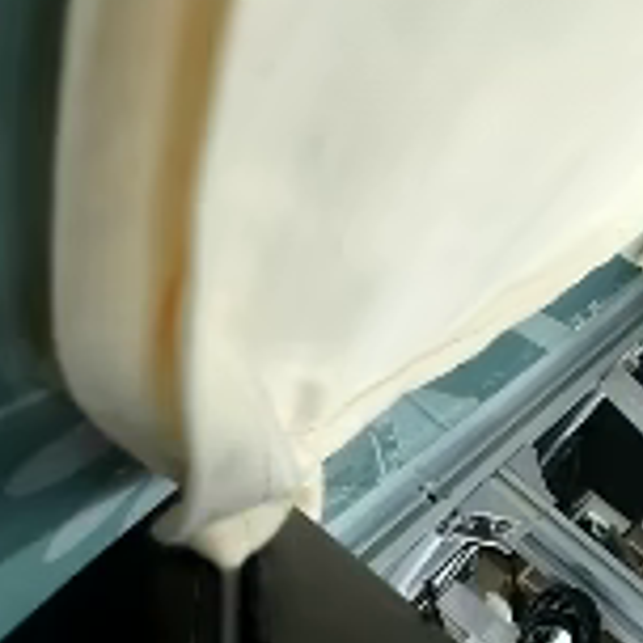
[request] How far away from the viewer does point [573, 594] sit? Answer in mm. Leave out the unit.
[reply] 466
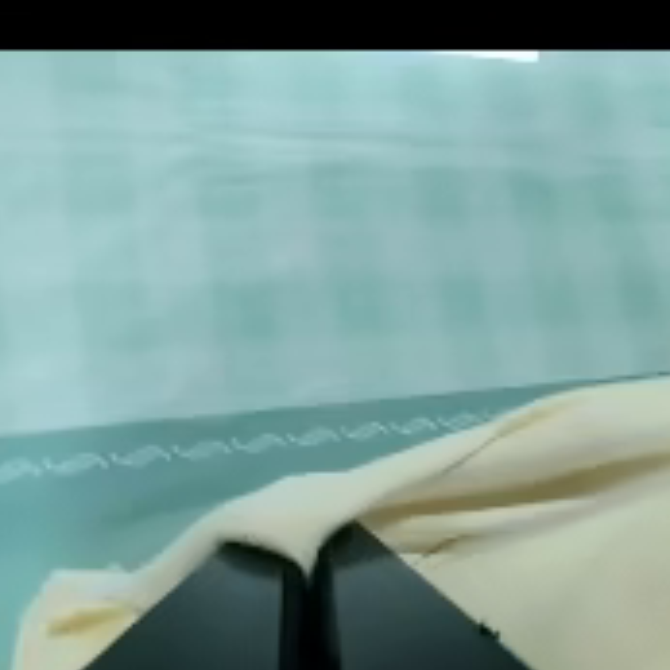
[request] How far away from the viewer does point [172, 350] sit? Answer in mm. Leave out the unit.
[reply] 510
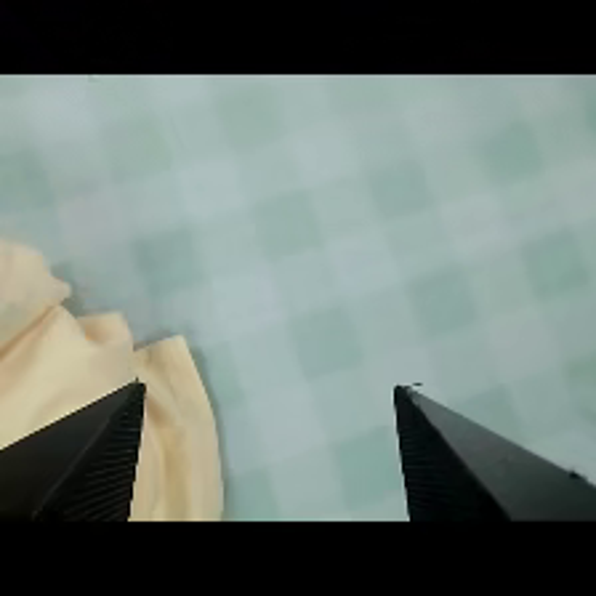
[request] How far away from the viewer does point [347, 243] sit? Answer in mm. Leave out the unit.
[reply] 403
